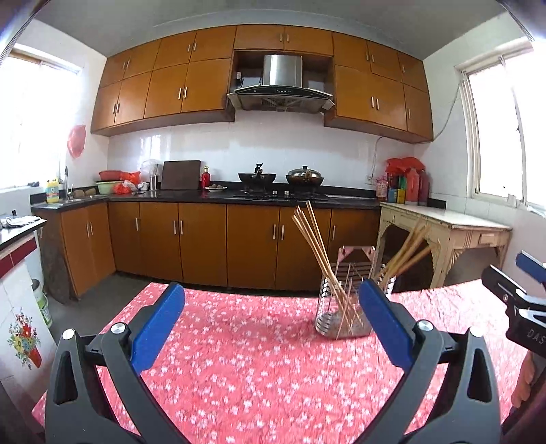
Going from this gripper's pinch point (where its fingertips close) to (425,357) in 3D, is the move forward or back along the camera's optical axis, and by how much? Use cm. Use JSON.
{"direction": "back", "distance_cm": 8.4}

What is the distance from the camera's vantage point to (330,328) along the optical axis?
36.2cm

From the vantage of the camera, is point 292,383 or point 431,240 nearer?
point 292,383

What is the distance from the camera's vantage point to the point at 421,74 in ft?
4.549

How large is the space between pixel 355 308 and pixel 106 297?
1.693m

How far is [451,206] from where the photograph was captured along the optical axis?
1.381 meters

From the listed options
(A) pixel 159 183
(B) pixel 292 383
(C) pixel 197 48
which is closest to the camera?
(B) pixel 292 383

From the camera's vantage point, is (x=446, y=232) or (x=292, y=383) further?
(x=446, y=232)

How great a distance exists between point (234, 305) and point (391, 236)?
137.1 centimetres

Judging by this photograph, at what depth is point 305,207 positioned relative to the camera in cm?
145.7

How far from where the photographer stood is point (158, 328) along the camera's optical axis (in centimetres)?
7.8

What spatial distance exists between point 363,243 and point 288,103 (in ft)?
4.322

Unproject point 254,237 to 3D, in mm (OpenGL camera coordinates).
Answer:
(-127, -110, -1504)

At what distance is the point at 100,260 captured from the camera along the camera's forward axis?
52.90 inches

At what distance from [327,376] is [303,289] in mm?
1390

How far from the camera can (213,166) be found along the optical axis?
1.941 m

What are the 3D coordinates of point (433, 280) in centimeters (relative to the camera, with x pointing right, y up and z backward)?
(78.6, -28.4, -78.1)

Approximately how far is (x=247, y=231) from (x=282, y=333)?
3.777ft

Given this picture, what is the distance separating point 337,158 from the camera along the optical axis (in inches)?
76.39

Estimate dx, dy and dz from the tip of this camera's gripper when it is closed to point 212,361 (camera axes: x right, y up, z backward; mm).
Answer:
(-98, -192, -148)

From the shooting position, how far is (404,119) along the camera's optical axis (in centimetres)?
150.5

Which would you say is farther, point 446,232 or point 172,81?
point 172,81

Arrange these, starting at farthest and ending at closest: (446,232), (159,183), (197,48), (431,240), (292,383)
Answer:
(159,183) > (197,48) > (431,240) > (446,232) > (292,383)

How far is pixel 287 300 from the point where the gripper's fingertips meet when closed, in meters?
0.392

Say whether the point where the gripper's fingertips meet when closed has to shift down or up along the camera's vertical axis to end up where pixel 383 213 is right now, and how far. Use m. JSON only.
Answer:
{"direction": "up", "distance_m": 0.099}

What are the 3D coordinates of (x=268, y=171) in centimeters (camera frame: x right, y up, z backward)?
(-3.6, 47.4, -195.8)

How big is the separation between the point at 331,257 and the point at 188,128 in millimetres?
1808
